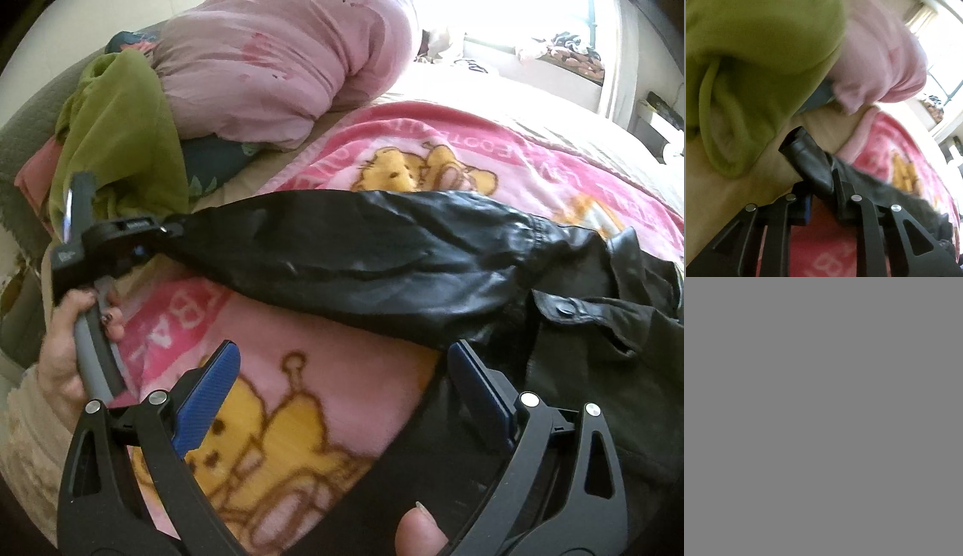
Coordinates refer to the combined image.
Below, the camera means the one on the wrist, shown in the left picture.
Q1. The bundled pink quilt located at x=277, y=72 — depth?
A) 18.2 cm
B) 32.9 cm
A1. B

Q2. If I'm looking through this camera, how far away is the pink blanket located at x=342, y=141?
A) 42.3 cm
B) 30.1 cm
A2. A

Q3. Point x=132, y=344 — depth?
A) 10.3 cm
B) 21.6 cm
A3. B

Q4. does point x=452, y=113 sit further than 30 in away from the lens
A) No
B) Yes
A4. A

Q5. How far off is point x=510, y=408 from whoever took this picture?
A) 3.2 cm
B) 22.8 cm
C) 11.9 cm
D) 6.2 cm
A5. D

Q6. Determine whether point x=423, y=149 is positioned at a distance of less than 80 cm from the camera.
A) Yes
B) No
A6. A

